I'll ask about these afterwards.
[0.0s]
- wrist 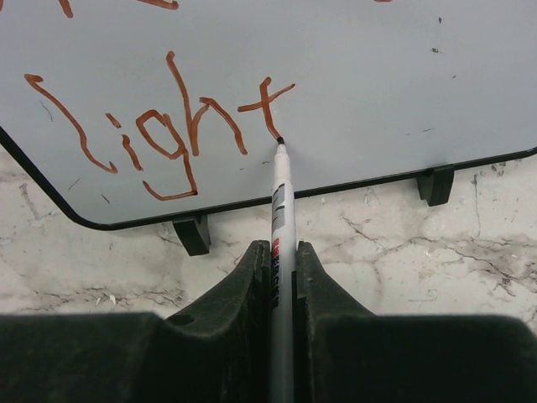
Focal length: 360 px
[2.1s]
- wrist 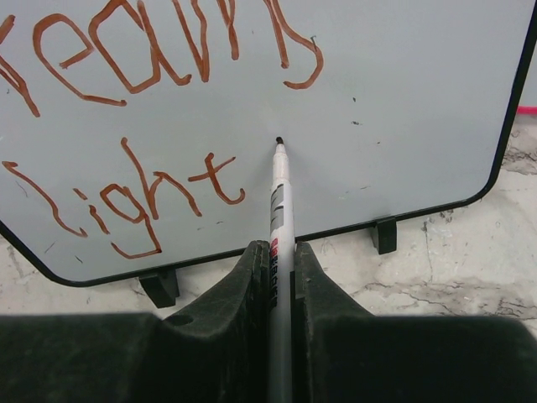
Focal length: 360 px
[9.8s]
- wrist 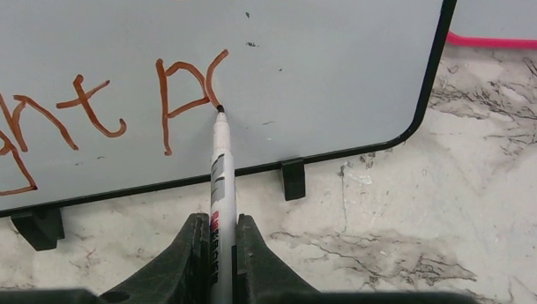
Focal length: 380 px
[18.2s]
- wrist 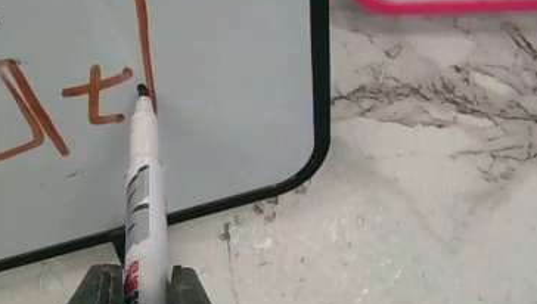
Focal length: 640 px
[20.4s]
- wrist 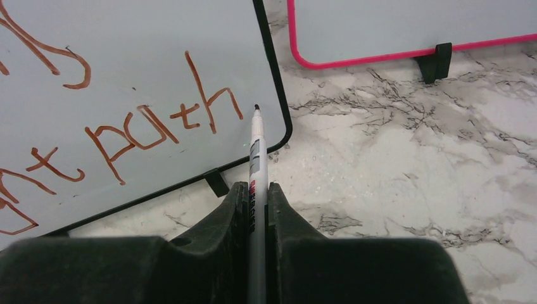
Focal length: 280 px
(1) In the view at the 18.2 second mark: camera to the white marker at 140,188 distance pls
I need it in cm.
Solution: Looks like 15.7 centimeters.
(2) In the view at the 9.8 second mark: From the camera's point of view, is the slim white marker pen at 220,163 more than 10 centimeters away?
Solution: Yes.
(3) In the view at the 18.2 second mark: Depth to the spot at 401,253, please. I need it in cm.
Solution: I'd say 27.1 centimeters.
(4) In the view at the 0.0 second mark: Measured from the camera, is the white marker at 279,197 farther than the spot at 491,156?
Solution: No.
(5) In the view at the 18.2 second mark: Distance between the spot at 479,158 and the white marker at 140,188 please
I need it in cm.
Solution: Close to 17.5 centimeters.
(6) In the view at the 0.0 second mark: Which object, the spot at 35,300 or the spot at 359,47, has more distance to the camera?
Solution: My answer is the spot at 35,300.
